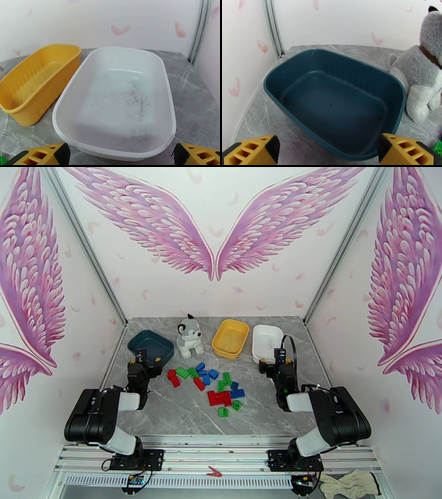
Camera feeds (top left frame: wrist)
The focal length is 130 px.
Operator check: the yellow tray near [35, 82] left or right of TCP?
left
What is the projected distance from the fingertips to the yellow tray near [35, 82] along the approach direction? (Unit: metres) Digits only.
0.200
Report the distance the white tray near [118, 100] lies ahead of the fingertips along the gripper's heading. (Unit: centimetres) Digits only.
15.7
